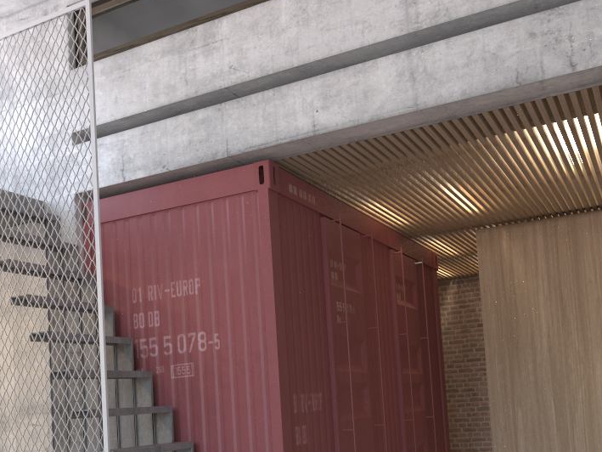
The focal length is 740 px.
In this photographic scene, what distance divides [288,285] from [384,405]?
1.91 meters

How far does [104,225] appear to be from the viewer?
6.61m

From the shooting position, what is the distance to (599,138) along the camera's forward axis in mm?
6299

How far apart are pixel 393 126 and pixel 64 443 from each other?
12.6 ft

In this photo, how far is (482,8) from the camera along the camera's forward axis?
5329mm

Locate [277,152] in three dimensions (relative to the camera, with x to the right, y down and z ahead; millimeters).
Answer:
(-190, -564, 6014)

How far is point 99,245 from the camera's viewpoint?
516cm

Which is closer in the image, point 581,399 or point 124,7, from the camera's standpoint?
point 124,7

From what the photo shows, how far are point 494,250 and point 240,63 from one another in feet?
13.7

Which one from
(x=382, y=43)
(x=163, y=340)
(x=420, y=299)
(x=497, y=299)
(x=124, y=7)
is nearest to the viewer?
(x=382, y=43)

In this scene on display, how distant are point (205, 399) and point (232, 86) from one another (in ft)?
8.21

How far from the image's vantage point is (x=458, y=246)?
10324 millimetres

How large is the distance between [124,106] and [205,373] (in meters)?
2.42

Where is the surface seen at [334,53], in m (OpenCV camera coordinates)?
(0.24, -1.24, 5.76)

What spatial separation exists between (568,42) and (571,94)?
43cm

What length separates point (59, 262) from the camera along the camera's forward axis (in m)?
6.61

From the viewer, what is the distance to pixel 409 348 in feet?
28.4

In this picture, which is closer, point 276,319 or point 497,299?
point 276,319

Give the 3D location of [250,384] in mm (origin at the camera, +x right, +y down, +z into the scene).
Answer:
(-388, 1228, 5704)

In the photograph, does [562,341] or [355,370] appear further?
[562,341]

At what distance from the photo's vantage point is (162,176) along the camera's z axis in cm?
637

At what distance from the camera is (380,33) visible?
563cm

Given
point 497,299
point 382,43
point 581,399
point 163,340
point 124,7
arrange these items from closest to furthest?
point 382,43 → point 163,340 → point 124,7 → point 581,399 → point 497,299
